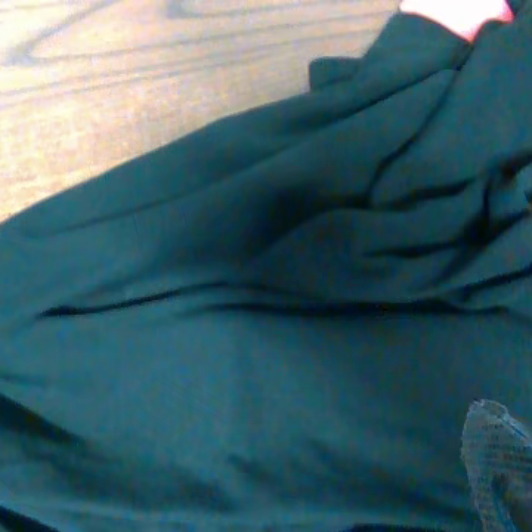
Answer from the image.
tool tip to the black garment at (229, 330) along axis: 17 cm.
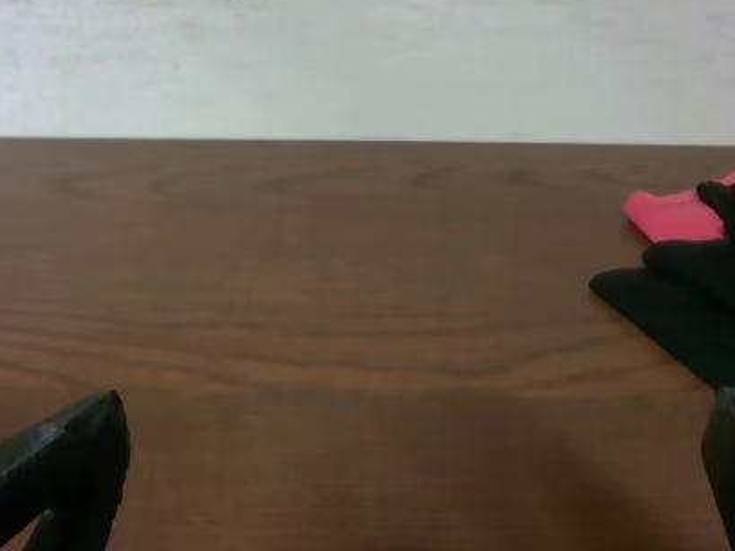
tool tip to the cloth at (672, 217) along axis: 36 cm.
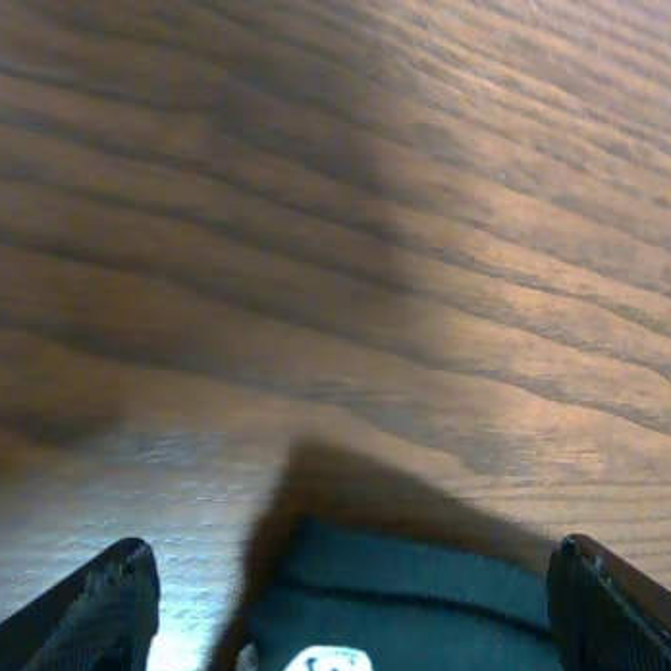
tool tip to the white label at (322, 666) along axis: 2 cm.
